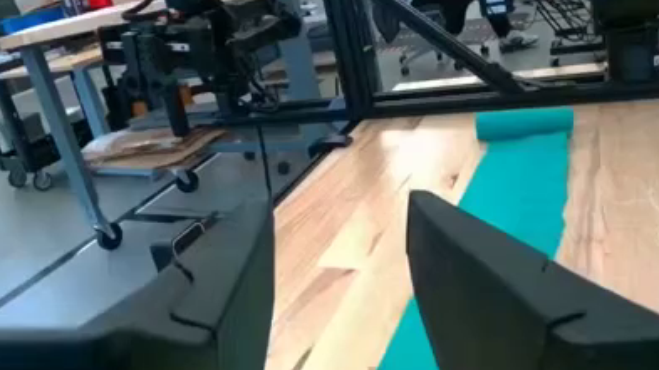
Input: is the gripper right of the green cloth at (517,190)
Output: no
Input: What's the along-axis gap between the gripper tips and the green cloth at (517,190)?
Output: 14.2 inches
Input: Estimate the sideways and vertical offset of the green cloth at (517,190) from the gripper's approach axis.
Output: 7.9 inches to the right, 7.0 inches down
